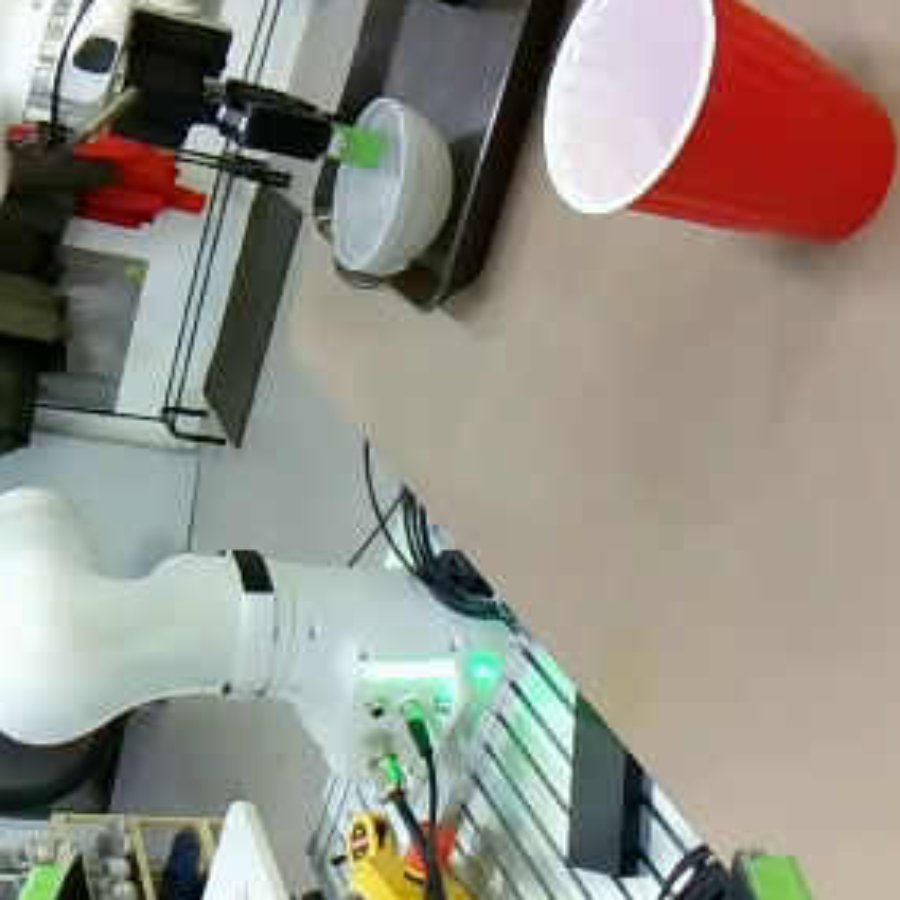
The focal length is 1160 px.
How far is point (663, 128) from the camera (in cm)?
40.2
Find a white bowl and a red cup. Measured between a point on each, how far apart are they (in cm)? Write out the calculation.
White bowl: pixel (389, 208), depth ≈ 68.4 cm
Red cup: pixel (742, 128), depth ≈ 34.2 cm
Gap in the image plane ≈ 13.3 cm
Depth gap = 68.4 − 34.2 = 34.2 cm
Total distance = √(gap in the image plane² + depth gap²) = √(13.3² + 34.2²) = 36.7 cm
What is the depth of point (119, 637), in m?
0.827
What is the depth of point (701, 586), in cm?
47.6
